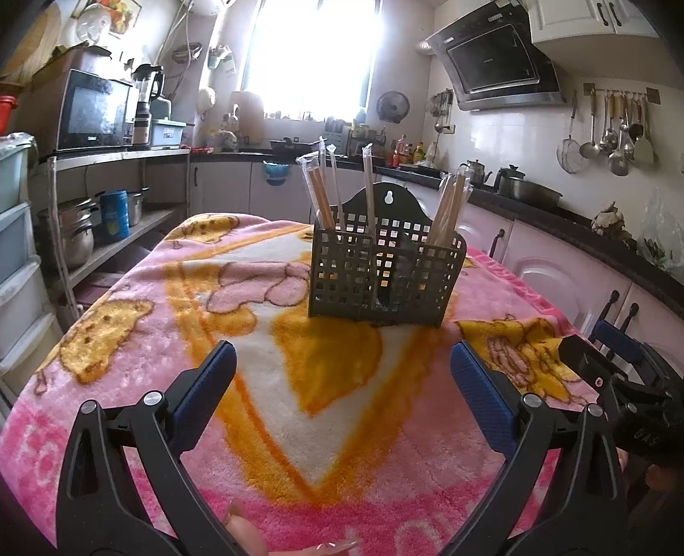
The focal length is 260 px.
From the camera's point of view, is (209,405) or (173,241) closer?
(209,405)

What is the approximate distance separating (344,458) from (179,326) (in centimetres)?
21.6

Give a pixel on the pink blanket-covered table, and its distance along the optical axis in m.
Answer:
(171, 321), 0.251 m

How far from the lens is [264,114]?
6.103ft

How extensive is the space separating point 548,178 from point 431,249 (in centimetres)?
116.1

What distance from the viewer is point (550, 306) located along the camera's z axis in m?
0.41

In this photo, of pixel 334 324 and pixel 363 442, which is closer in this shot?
pixel 363 442

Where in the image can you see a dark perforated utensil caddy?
(385, 274)

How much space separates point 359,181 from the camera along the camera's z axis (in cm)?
167.5

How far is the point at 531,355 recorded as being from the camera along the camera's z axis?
271 millimetres

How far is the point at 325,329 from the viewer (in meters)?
0.29

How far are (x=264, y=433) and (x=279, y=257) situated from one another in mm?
335

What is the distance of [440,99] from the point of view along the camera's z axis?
1.74 metres

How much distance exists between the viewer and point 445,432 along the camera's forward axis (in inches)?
6.94

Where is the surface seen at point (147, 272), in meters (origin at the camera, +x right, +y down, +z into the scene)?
(-0.301, -0.001, 0.329)

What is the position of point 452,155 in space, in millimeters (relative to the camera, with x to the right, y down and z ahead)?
(825, -871, 1704)

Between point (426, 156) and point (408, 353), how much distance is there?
192.2 centimetres

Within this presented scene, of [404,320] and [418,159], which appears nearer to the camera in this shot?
[404,320]

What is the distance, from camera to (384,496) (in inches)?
4.91
